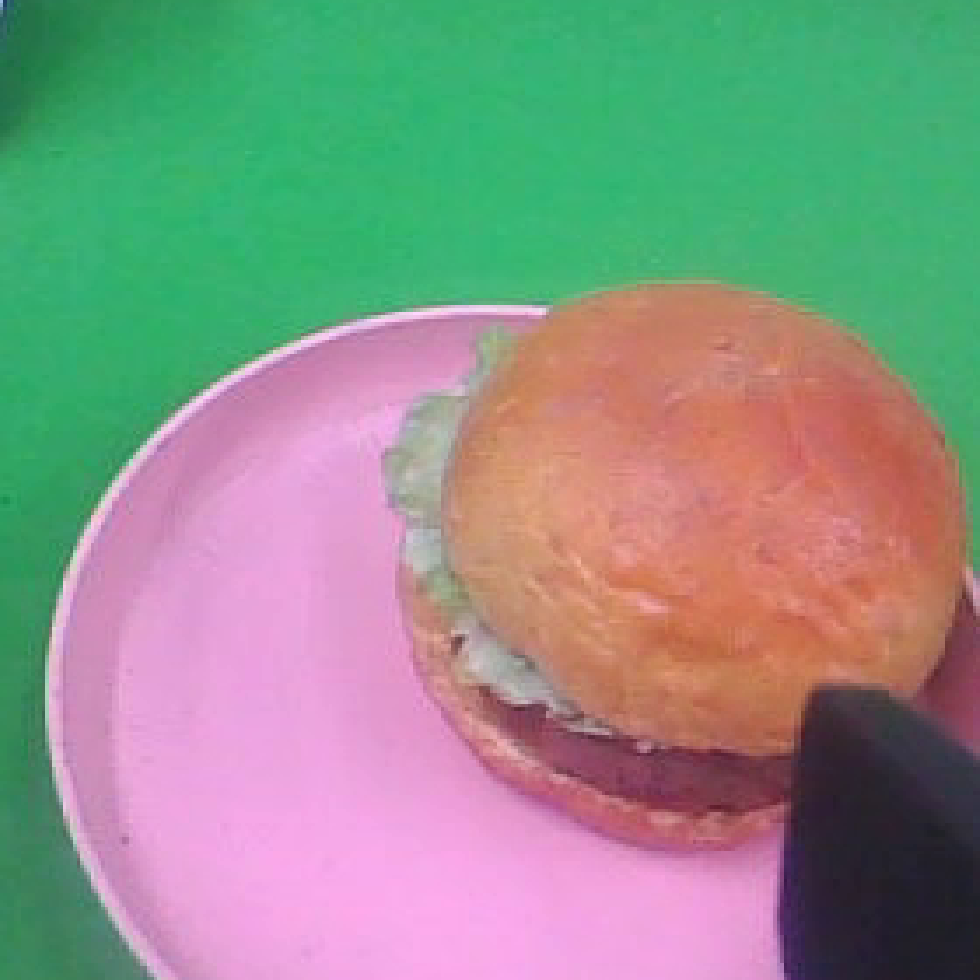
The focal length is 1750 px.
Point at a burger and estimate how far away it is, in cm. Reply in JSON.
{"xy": [677, 505], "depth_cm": 31.9}
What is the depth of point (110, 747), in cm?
38.4
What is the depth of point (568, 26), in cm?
56.6
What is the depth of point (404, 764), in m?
0.383
